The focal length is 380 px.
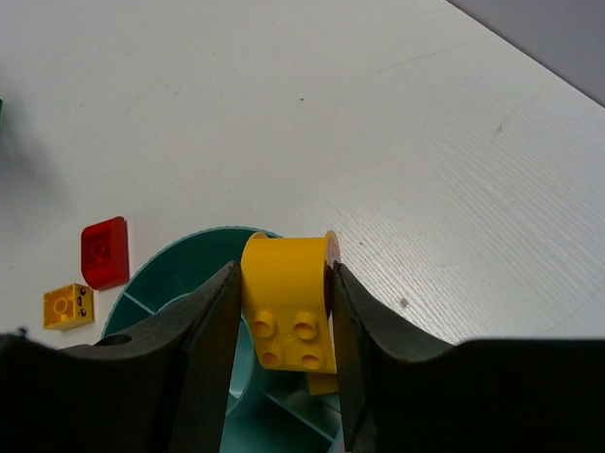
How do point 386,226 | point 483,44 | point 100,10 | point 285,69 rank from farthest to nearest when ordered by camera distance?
1. point 100,10
2. point 285,69
3. point 483,44
4. point 386,226

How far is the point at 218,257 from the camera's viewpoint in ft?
0.792

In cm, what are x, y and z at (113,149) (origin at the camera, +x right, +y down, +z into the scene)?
(-19.7, -8.0, 39.7)

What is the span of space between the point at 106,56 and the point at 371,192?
363 mm

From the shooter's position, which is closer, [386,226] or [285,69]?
[386,226]

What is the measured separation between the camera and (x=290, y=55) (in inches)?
15.11

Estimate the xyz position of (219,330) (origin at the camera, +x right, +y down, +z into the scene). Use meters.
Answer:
(-0.021, 0.027, 0.098)

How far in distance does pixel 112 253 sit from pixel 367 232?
0.217 m

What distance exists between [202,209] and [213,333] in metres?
0.266

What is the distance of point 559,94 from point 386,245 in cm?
18.6

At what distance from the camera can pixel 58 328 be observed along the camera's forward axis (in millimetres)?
327

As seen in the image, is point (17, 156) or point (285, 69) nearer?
point (285, 69)

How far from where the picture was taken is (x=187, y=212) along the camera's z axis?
349mm

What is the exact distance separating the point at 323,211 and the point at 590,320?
0.200 m

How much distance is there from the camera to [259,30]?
1.331 feet

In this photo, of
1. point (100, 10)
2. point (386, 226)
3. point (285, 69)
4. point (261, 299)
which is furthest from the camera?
point (100, 10)

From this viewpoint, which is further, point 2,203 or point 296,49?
point 2,203

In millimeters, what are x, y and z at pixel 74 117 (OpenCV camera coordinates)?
(-257, -123, 428)

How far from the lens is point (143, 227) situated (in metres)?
0.356

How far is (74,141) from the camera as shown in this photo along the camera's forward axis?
416mm

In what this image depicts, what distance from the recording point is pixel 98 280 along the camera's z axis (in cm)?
32.7

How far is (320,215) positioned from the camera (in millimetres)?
317

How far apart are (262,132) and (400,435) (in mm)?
331
